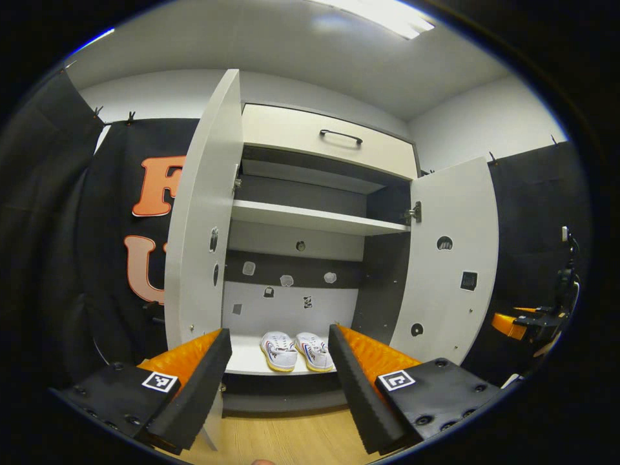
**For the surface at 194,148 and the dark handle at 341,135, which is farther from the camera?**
dark handle at 341,135

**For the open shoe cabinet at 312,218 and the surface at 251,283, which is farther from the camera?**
surface at 251,283

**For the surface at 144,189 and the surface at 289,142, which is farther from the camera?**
surface at 144,189

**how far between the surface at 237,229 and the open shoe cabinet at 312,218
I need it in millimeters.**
288

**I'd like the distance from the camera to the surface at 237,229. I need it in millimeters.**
649

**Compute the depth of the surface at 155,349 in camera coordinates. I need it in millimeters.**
606

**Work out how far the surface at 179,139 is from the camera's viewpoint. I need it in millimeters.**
723

